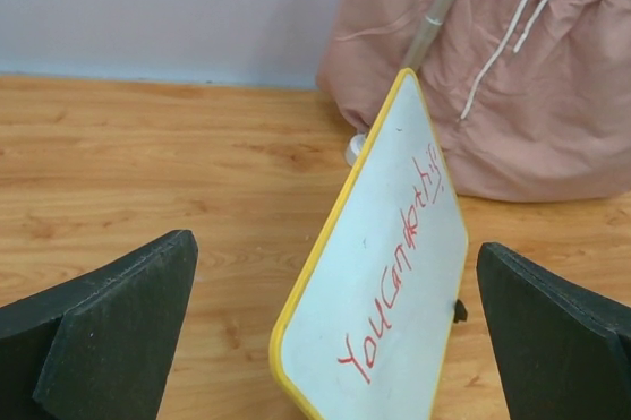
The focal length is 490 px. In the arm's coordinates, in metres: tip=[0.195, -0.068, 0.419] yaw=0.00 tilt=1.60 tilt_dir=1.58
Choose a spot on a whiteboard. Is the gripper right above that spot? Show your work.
Whiteboard: at (382, 296)
Going straight down, the gripper lands: below the picture
Error right in the picture ~ 0.087 m
Error up in the picture ~ 0.125 m
Picture right, in the arm's axes = (cos(yaw), sin(yaw)) = (cos(0.00), sin(0.00)) = (1.000, 0.000)
Picture up, in the arm's axes = (-sin(yaw), cos(yaw)) = (0.000, 1.000)
Move = error right * picture right + error up * picture up = 0.087 * (1.000, 0.000) + 0.125 * (0.000, 1.000) = (0.087, 0.125) m
Target = tip + move = (0.195, -0.068) + (0.087, 0.125) = (0.282, 0.057) m
Distance to move = sqrt(0.087**2 + 0.125**2) = 0.152 m
Lined up (within 0.02 m)? 0.152 >= 0.02, so no
